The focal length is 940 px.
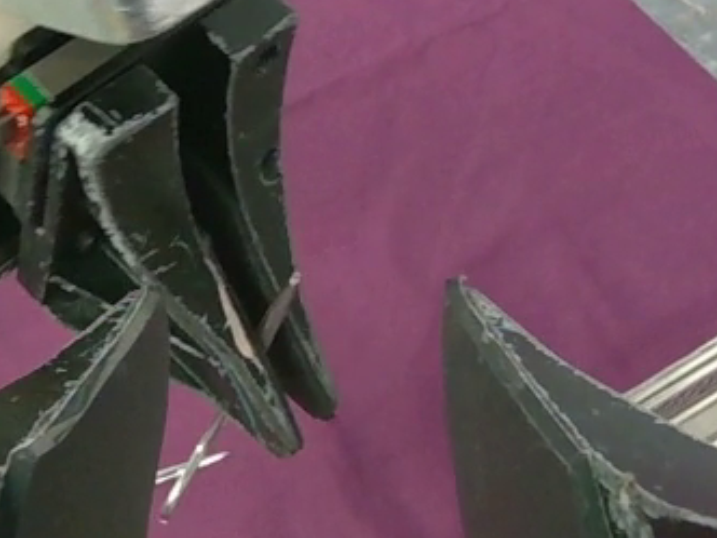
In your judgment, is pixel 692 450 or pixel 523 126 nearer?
pixel 692 450

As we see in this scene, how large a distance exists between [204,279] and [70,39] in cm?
6.5

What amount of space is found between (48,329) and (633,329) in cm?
32.9

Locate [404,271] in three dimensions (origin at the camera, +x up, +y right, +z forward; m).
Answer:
(0.000, 0.025, 0.532)

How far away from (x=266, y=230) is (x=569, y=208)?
1.135 feet

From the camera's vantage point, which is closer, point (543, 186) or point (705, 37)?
point (543, 186)

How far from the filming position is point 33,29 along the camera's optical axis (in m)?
0.17

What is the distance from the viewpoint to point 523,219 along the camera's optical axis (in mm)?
538

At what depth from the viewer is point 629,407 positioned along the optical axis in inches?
3.84

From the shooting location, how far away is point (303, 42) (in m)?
0.65

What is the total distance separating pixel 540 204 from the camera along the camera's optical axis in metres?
0.54

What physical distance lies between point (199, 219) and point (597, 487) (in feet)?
0.53

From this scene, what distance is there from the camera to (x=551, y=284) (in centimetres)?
51.2

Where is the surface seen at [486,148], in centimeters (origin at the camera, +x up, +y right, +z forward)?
(7.5, 7.8, 57.2)

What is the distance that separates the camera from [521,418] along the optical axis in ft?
0.31

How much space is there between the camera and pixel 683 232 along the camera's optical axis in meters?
0.52

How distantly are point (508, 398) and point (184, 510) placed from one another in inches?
15.79

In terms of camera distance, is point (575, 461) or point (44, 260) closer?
point (575, 461)

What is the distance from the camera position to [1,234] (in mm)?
225

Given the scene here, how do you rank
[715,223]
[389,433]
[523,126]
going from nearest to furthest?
[389,433] < [715,223] < [523,126]

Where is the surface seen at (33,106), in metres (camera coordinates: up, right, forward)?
(0.029, -0.059, 0.164)

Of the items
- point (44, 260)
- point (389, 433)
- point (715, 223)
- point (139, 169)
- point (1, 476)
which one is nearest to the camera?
point (1, 476)

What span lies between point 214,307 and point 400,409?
0.28 m
